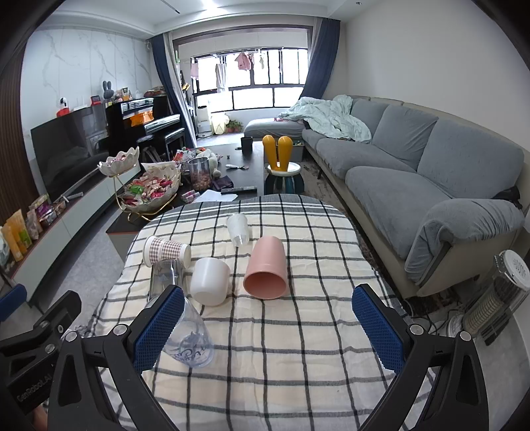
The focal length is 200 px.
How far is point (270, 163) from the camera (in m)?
1.461
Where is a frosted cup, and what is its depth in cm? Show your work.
Position in the image: (236, 223)
Opposite edges: (235, 213), (241, 245)
Size in the image = √((241 - 235)² + (245 - 213)²) = 33 px
True size ≈ 7.7 cm
Distance from the camera = focal length × true size / size in the image = 200 × 7.7 / 33 = 46.7 cm
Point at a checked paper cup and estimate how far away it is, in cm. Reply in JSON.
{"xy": [157, 249], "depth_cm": 37.4}
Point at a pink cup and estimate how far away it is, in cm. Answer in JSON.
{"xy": [264, 268], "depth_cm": 31.6}
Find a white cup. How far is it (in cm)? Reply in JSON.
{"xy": [208, 284], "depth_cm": 31.4}
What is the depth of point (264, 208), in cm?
58.8
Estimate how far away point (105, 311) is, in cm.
30.1
